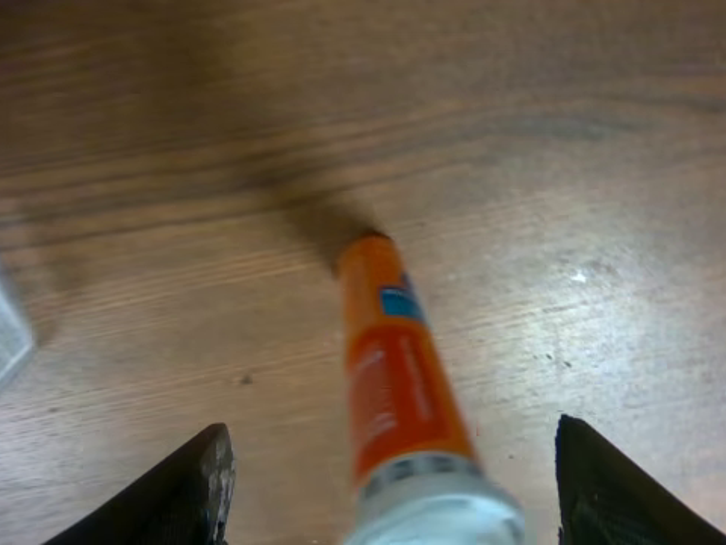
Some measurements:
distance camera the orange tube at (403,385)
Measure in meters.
0.110
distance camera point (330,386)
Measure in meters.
0.231
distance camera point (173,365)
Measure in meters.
0.221
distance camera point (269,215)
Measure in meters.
0.197
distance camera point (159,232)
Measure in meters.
0.196
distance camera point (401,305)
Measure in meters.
0.147
